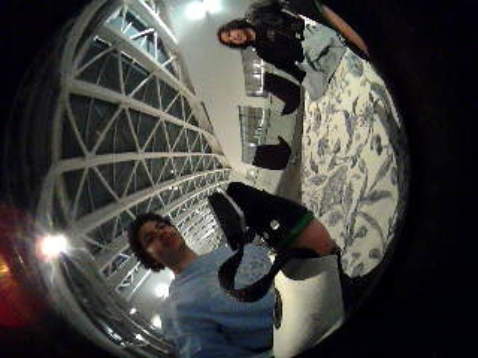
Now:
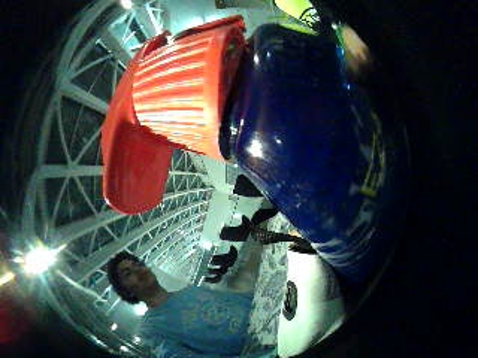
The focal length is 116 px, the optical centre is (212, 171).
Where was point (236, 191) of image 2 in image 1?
[256, 164]
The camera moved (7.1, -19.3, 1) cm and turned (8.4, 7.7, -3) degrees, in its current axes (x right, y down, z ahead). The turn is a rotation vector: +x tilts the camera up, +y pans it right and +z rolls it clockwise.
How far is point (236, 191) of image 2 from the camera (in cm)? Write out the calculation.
Same point in image 1: (256, 164)
Lens distortion: small
Without the rotation = (256, 164) rotated by (-8.4, -7.7, 3) degrees = (239, 183)
Parallax in y = 183 − 191 = -8 px, too small to triangulate
Depth by eye ≈ 247.7 cm
